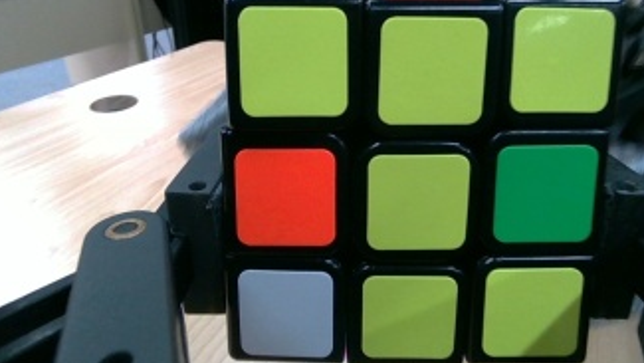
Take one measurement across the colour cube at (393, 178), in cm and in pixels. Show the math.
Actual span: about 6.3 cm
Opposite edges: (224, 175), (600, 182)
Span in the image = sqrt((600 - 224)^2 + (182 - 175)^2) = 376 px
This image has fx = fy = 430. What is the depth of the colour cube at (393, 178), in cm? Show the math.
Depth = focal length * actual span / span in the image = 430 * 6.3 / 376 = 7.2 cm
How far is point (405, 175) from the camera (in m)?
0.072
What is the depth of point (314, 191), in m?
0.073
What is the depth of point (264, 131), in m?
0.071
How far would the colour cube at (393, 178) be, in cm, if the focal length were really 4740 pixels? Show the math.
Depth = focal length * actual span / span in the image = 4740 * 6.3 / 376 = 79.4 cm
